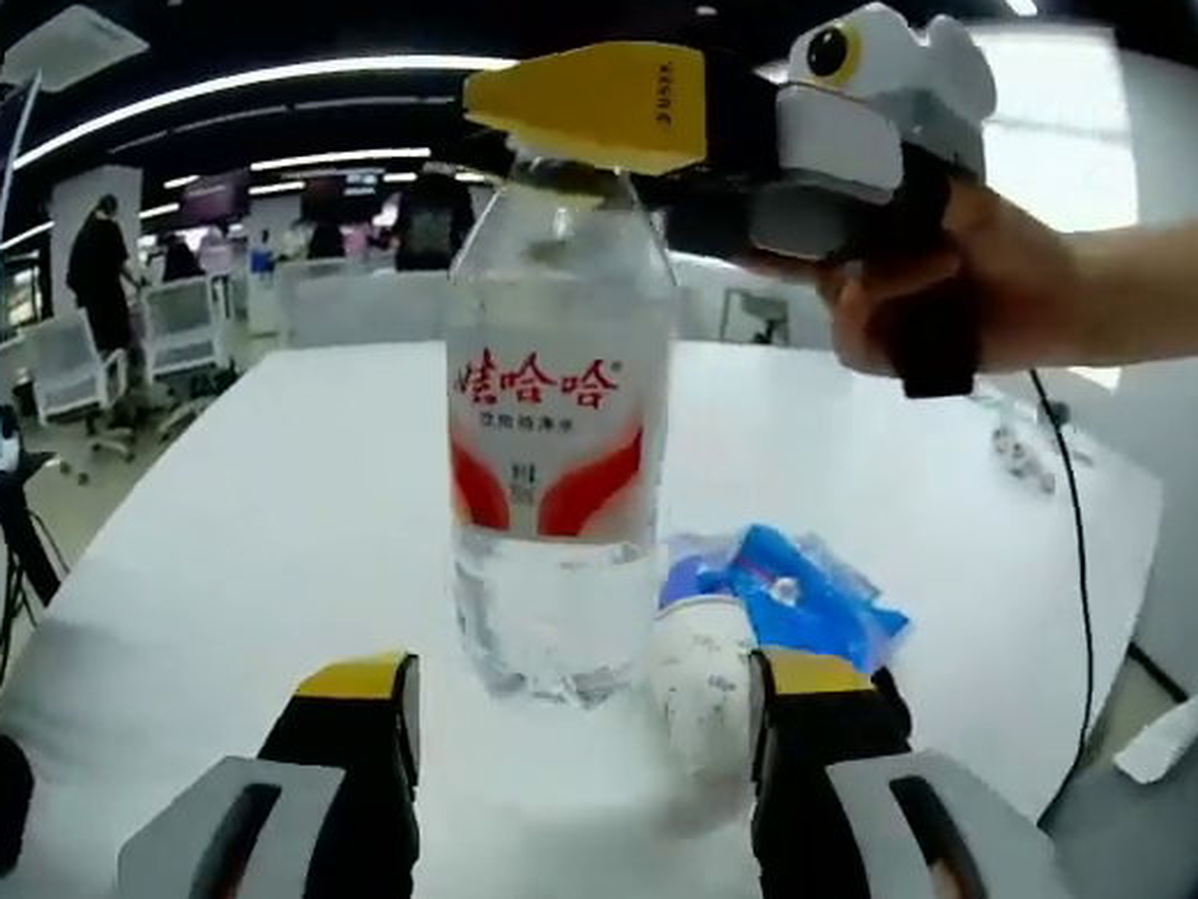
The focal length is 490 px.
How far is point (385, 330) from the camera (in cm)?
109.1
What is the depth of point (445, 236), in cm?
249.6
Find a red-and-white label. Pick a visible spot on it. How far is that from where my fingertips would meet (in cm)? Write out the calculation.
Where the fingertips would meet: at (558, 636), depth: about 12.4 cm
Red-and-white label: at (554, 416), depth: about 10.0 cm
Forward = object depth - fingertip depth = 10.0 - 12.4 = -2.4 cm
Right of the fingertips: about 0.0 cm
Down from the fingertips: about -5.7 cm
Total distance = sqrt(forward^2 + right^2 + down^2) = sqrt((-2.4)^2 + 0.0^2 + (-5.7)^2) = 6.2 cm
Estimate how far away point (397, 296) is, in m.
1.09
